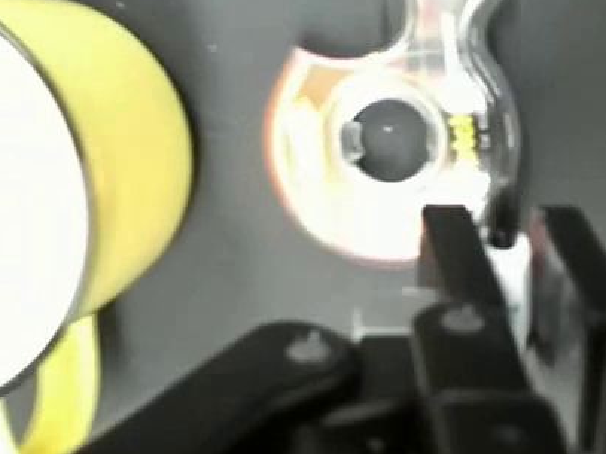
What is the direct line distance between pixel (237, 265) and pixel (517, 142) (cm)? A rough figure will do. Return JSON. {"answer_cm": 9}
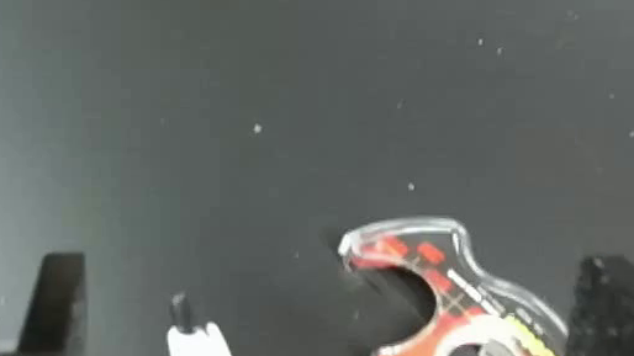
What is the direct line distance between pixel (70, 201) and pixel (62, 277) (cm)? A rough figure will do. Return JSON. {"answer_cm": 18}
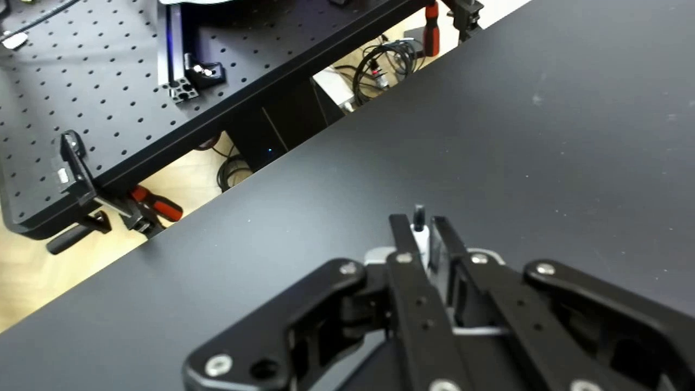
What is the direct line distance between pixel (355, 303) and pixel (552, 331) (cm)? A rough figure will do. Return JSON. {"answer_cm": 5}
